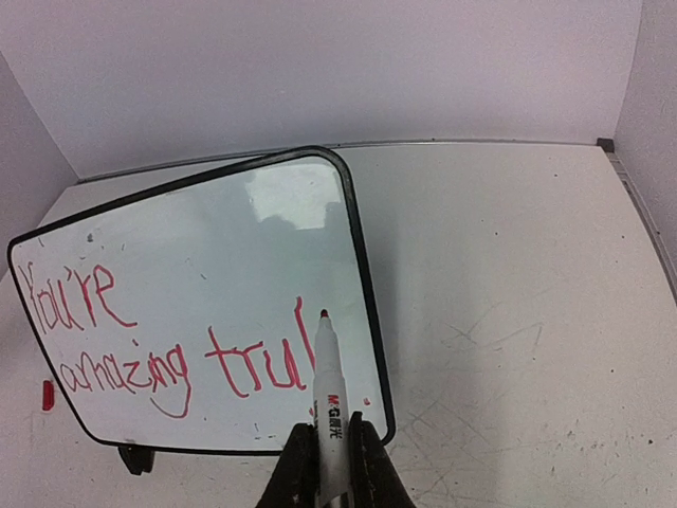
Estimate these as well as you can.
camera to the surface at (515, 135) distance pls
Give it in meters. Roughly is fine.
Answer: Approx. 0.50 m.
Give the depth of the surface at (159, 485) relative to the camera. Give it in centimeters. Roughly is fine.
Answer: Approx. 27 cm.
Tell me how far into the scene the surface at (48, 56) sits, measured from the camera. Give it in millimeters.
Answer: Approx. 500 mm.
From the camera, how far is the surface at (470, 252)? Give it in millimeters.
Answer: Approx. 367 mm.
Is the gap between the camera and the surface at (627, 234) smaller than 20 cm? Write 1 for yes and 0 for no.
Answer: 0
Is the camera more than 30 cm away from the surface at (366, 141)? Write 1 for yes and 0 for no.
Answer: 1
